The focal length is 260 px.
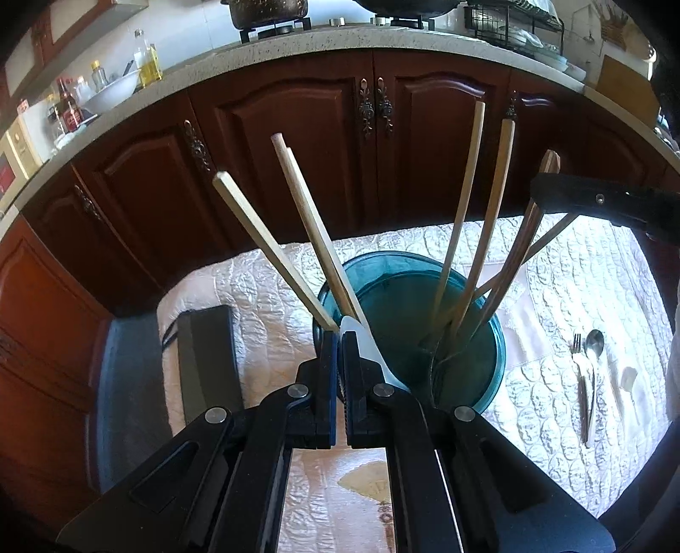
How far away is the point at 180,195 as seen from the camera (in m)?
0.573

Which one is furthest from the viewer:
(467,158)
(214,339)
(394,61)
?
(467,158)

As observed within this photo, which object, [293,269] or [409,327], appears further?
[409,327]

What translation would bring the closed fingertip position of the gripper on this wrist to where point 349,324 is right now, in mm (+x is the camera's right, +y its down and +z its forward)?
(7, -11, 3)

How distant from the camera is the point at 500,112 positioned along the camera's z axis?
0.525 metres

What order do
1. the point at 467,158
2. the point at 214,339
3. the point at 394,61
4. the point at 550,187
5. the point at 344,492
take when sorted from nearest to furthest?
the point at 550,187 < the point at 344,492 < the point at 214,339 < the point at 394,61 < the point at 467,158

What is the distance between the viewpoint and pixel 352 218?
0.768 m

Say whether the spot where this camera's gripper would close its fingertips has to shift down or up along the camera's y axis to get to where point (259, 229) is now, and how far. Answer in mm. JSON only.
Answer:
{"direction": "up", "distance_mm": 55}

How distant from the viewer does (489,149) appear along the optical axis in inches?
24.43

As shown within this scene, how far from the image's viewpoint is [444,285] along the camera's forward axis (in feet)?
0.581

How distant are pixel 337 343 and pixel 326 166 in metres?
0.591

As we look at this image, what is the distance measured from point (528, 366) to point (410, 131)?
1.901 feet

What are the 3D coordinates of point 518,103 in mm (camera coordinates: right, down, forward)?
(532, -511, 495)

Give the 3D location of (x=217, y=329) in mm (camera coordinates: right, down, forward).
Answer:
(-131, 57, 265)

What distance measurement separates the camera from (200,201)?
0.608 m

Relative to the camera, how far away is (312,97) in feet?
1.536

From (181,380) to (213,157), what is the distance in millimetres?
506

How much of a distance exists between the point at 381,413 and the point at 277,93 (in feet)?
1.931

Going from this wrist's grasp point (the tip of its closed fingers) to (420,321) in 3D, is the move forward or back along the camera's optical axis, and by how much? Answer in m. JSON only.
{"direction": "forward", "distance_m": 0.057}

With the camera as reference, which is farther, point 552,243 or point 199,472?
point 552,243

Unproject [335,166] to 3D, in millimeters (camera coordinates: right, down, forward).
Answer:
(-1, -283, 623)

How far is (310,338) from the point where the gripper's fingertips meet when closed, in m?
0.137

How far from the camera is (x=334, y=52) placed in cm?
38.7

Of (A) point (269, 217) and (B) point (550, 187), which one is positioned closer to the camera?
(B) point (550, 187)

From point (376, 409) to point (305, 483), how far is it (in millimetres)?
192

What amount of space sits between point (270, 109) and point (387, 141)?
0.295 metres

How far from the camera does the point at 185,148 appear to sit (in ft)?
1.588
